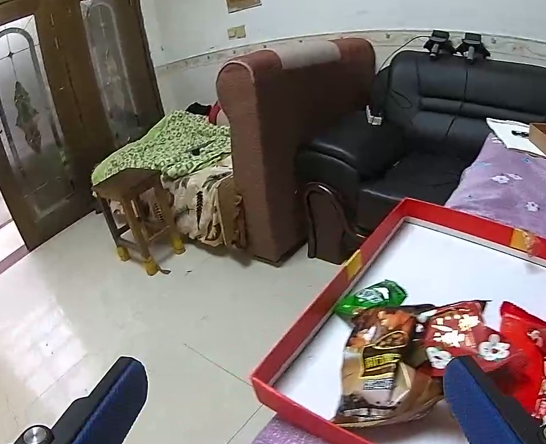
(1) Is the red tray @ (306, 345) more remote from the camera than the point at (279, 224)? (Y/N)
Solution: N
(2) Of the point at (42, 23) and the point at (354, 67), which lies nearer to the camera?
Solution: the point at (354, 67)
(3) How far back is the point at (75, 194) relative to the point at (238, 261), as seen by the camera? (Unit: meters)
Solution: 0.9 m
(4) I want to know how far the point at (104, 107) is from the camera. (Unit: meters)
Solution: 2.7 m
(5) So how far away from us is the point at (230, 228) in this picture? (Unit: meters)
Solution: 1.6 m
